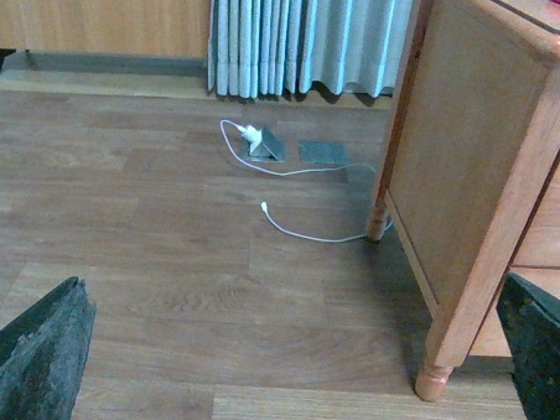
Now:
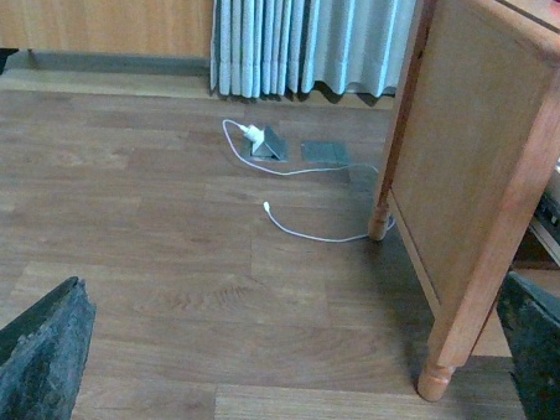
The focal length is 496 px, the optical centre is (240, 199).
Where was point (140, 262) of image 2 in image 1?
[138, 262]
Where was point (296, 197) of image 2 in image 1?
[294, 197]
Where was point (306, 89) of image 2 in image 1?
[304, 90]
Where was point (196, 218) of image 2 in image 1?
[194, 219]
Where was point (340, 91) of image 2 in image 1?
[337, 91]
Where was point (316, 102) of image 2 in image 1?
[314, 102]
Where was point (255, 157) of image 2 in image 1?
[253, 158]
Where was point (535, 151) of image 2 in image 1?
[532, 151]
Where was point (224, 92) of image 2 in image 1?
[222, 92]
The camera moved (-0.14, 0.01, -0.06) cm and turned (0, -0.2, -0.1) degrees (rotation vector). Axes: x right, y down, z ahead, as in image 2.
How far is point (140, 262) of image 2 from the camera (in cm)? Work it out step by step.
Same point in image 1: (138, 262)
Lens distortion: small
With the camera's turn undone = (138, 262) rotated by (0, 0.2, 0.1) degrees = (140, 262)
Parallax in x = 140 - 140 = 0 px, too small to triangulate
Depth by eye ≈ 93.5 cm
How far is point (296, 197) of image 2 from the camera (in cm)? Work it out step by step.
Same point in image 1: (294, 197)
Lens distortion: small
With the camera's turn undone = (294, 197) rotated by (0, 0.2, 0.1) degrees = (296, 197)
Parallax in x = 296 - 296 = 0 px, too small to triangulate
Depth by eye ≈ 114.0 cm
